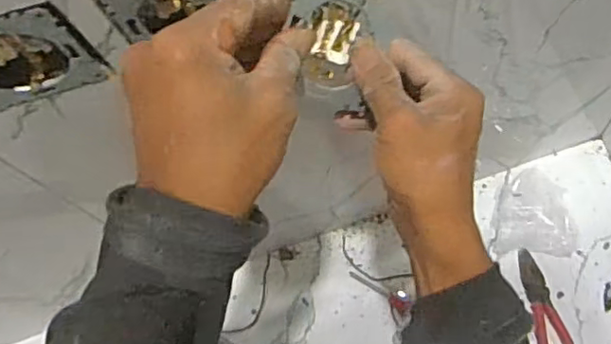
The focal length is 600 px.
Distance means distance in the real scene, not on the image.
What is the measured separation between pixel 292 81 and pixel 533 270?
0.538m

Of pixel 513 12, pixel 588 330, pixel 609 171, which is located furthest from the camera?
pixel 609 171

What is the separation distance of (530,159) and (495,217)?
91 millimetres

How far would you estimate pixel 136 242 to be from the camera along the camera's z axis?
296mm

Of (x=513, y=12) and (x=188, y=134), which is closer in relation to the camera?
(x=188, y=134)

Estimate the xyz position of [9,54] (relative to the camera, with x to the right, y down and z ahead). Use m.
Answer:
(-0.166, -0.067, 0.387)

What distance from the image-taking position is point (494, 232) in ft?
2.515

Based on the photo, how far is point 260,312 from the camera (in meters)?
0.782

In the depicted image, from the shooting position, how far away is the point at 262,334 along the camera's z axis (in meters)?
0.771

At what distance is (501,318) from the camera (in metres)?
0.347

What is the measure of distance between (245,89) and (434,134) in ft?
0.353

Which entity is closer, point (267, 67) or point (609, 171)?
point (267, 67)

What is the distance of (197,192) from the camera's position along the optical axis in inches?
11.69

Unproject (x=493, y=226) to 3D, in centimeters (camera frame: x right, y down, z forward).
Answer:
(25.1, 7.3, 77.1)

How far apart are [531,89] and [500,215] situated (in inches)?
8.92

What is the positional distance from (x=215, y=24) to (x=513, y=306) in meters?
0.229

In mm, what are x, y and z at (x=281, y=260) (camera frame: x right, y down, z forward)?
(-27, 115, 799)

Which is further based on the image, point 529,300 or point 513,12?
point 529,300

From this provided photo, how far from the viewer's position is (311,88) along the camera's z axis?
0.373 meters

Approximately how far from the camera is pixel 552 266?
0.734 m

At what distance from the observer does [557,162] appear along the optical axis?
0.795 m

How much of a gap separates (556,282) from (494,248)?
0.300ft

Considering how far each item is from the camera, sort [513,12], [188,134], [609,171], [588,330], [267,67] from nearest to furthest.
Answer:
1. [188,134]
2. [267,67]
3. [513,12]
4. [588,330]
5. [609,171]
